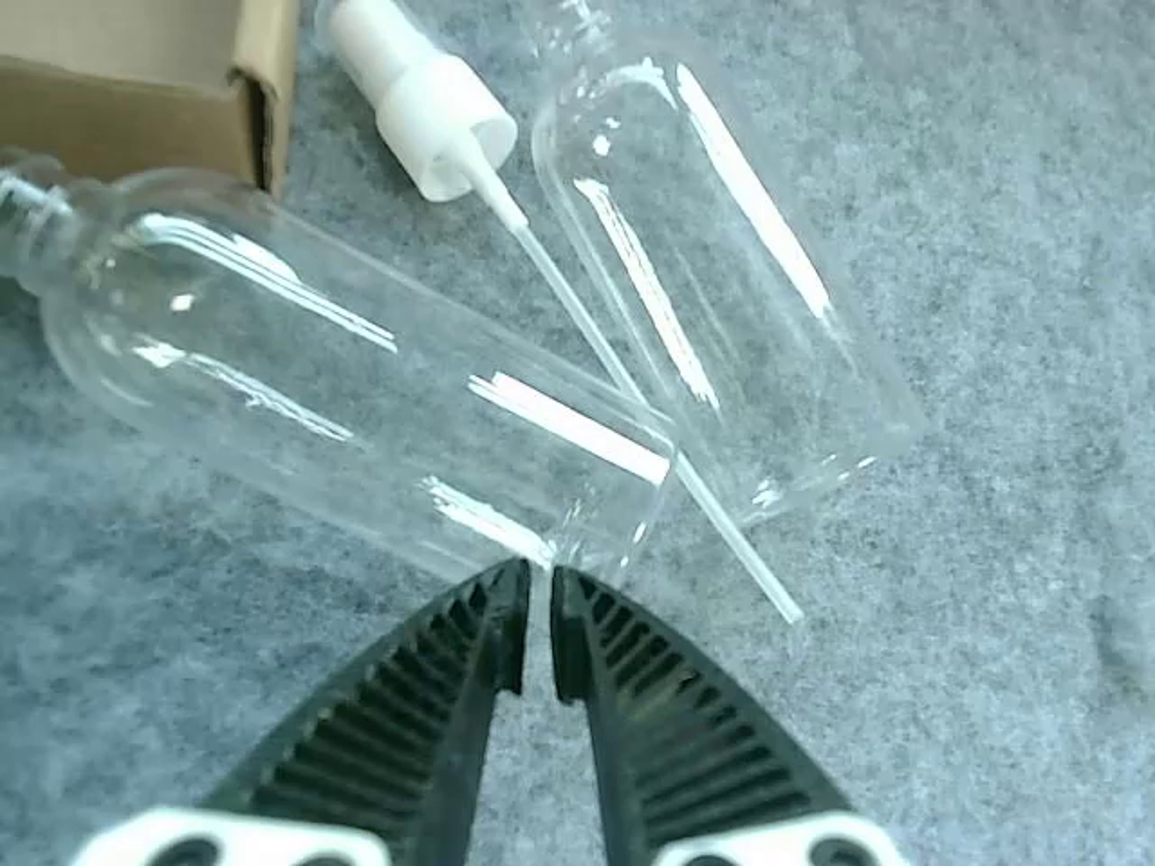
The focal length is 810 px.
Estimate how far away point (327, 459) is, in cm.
14.4
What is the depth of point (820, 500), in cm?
17.6
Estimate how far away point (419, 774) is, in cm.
8.5
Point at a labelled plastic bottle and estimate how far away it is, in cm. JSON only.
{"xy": [213, 320], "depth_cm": 13.6}
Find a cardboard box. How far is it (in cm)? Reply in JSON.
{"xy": [118, 89], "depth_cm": 11.4}
